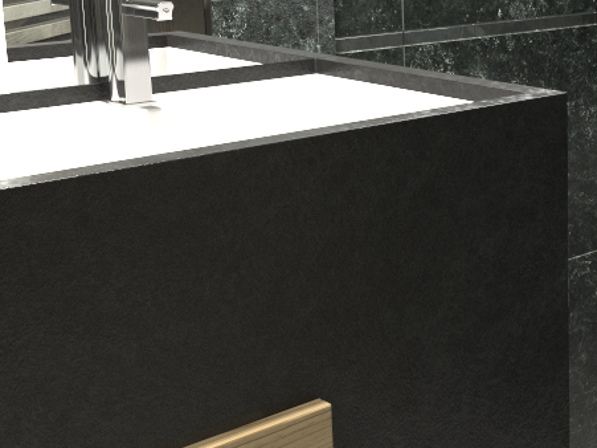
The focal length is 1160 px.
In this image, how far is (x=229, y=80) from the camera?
1971mm

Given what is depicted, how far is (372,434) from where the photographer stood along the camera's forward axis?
1528mm

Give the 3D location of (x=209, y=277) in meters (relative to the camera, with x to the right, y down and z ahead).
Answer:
(-0.09, 0.06, 1.35)

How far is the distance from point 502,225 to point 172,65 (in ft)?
2.05

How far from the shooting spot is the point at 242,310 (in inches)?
54.6

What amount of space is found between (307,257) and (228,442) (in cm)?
22

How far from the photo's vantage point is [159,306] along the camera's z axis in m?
1.33

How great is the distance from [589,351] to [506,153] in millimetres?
1236

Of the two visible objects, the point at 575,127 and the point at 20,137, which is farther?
the point at 575,127

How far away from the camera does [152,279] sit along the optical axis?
1.32 meters

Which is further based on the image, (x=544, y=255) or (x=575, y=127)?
(x=575, y=127)

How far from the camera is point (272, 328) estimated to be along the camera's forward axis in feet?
4.63

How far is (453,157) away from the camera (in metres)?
1.51

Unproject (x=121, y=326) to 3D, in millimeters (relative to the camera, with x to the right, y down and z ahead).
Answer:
(-176, 104, 1310)

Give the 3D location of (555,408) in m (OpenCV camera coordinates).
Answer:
(0.37, 0.28, 1.71)

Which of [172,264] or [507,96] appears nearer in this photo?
[172,264]

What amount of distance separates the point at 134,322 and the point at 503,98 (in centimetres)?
57

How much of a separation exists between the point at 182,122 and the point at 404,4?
58 cm

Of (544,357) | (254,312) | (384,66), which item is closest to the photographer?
(254,312)

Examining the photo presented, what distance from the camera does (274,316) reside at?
1411 millimetres

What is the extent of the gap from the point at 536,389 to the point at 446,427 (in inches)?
6.6

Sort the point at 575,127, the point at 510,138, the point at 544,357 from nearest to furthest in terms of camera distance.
the point at 510,138
the point at 544,357
the point at 575,127

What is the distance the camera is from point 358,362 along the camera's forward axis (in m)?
1.49
